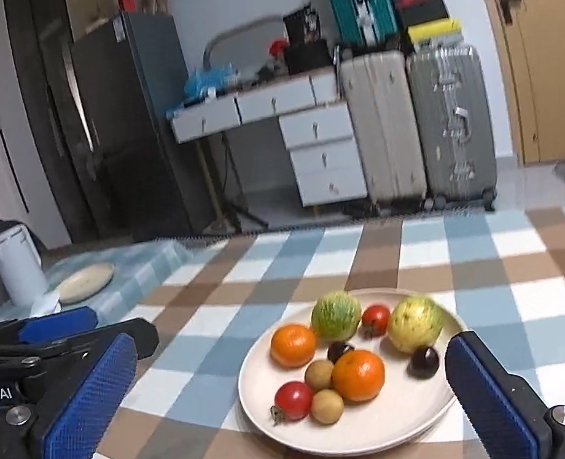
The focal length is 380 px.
(1) Between point [555, 315] and point [5, 106], which is further from where the shot was taken?
Options: point [5, 106] | point [555, 315]
Solution: point [5, 106]
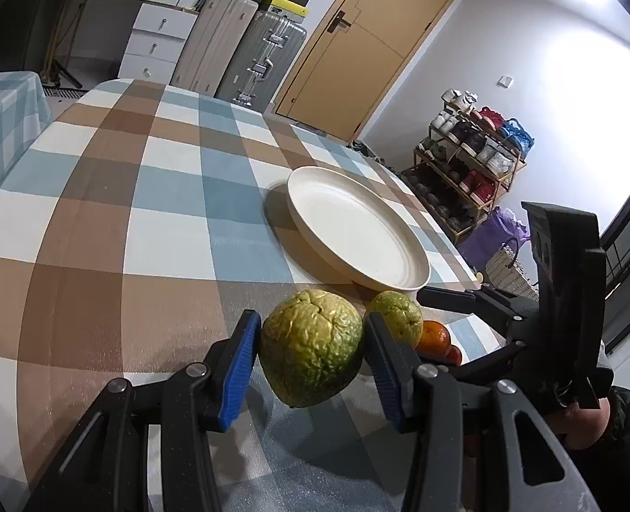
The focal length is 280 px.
(2) Between point [423, 86] and point [307, 420], which is further from where the shot was taken?
Options: point [307, 420] | point [423, 86]
Solution: point [423, 86]
